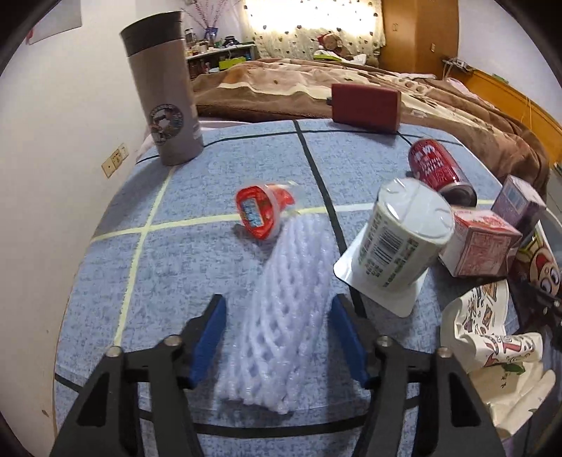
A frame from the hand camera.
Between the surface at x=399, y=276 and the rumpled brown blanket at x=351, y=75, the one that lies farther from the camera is the rumpled brown blanket at x=351, y=75.
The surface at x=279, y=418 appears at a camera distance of 3.4 in.
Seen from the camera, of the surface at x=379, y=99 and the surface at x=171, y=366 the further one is the surface at x=379, y=99.
